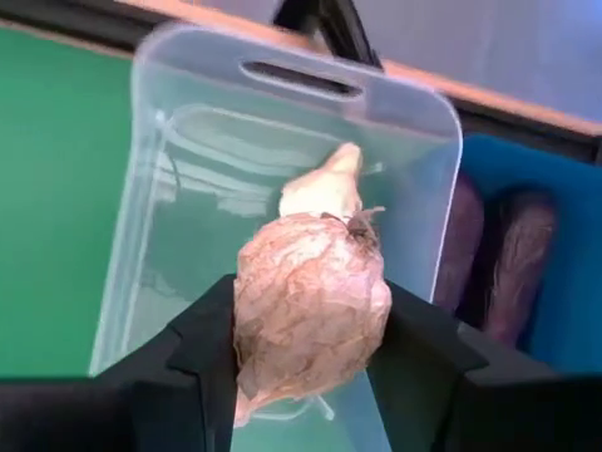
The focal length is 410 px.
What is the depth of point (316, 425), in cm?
25.6
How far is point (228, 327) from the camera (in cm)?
7.9
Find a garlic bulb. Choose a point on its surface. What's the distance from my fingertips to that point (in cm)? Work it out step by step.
Where the fingertips would meet: at (290, 294), depth ≈ 10.9 cm
Garlic bulb: at (312, 301), depth ≈ 8.0 cm
Ahead = object depth - fingertip depth = 8.0 - 10.9 = -2.9 cm
Right of the fingertips ≈ 0.2 cm
Down from the fingertips ≈ -0.3 cm
Straight-line distance = sqrt(ahead^2 + right^2 + down^2) = sqrt((-2.9)^2 + 0.2^2 + (-0.3)^2) = 2.9 cm
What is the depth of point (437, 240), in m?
0.182
